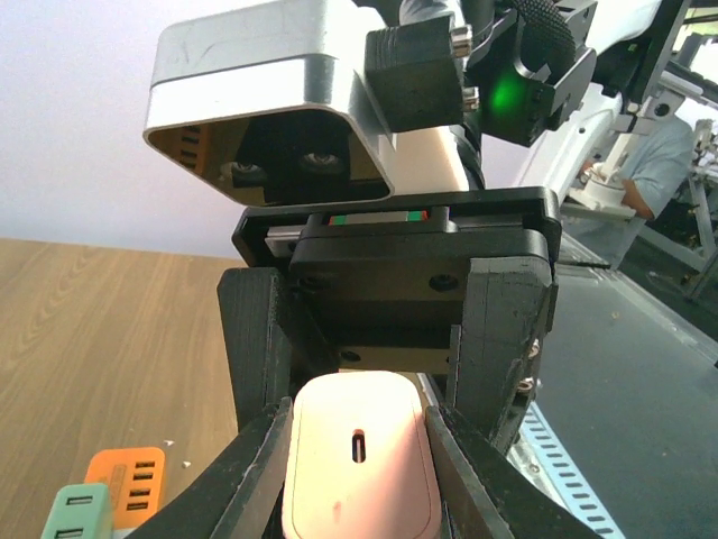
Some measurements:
Ranking the point at <103, 185> and the point at <385, 272> by depth, the farther comes out as the point at <103, 185>.
The camera's distance to the point at <370, 393> comes out to 9.5 cm.
The z-distance from the camera to the point at <675, 135> is 148.4 cm.
Looking through the camera, the point at <338, 446> is about 8.6 cm away.
The camera sees the point at <300, 115> at a depth of 8.1 cm.
By my estimate, the point at <644, 256> is 350.4 cm from the camera.
